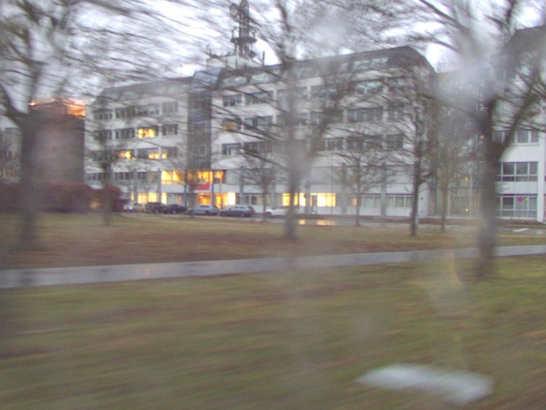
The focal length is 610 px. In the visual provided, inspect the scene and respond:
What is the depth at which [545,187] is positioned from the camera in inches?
2801

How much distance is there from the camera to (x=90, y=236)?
69.8 ft

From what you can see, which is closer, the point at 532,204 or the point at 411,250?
the point at 411,250

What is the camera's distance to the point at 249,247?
18529mm

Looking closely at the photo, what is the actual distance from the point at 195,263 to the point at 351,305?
5.75 meters

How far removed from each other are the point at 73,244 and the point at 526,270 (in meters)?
11.9

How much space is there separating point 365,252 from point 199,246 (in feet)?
16.1

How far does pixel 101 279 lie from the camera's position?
10573mm

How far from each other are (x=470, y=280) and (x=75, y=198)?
3065 cm

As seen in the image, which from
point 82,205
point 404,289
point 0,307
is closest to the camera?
point 0,307

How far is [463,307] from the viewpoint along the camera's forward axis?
845cm

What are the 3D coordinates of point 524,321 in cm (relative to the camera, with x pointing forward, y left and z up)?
(784, -302, -136)

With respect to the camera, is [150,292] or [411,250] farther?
[411,250]

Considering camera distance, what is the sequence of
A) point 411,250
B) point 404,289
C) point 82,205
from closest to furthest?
point 404,289
point 411,250
point 82,205

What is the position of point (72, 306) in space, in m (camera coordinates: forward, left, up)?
(7.47, 2.54, -1.24)

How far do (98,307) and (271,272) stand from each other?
507cm

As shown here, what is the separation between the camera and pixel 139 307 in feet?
24.9

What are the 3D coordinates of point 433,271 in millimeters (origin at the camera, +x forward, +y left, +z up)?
(13226, -3288, -1336)

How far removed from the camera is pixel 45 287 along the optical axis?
897 centimetres

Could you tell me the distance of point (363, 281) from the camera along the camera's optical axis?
36.2 feet

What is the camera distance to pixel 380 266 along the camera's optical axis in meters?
14.1

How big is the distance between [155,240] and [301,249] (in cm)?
570
